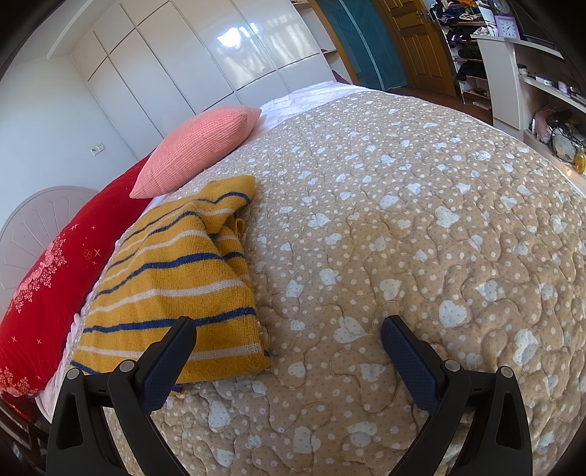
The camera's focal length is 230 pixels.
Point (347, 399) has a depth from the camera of 0.08 meters.
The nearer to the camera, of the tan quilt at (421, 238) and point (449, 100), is the tan quilt at (421, 238).
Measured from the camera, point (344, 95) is 0.51 meters away.
